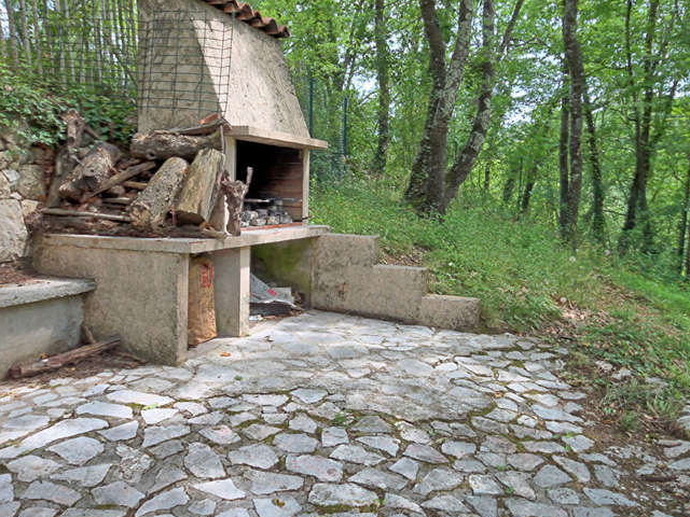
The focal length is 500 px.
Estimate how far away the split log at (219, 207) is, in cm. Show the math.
Edge pixels: (221, 187), (213, 231)
Physical size ~ 35.8 cm
Size in the image = sqrt((221 - 213)**2 + (231 - 187)**2) = 45 px
Depth = focal length * physical size / size in the image = 500 * 35.8 / 45 = 397.8 cm
